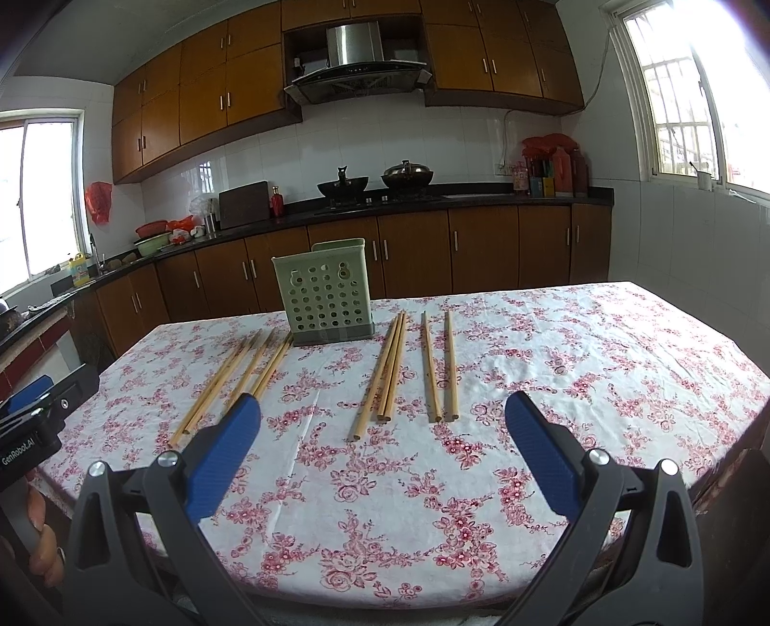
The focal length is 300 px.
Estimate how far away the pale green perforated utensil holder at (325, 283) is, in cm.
44.5
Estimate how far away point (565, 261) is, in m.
1.566
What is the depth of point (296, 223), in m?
1.482
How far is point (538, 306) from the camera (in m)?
0.493
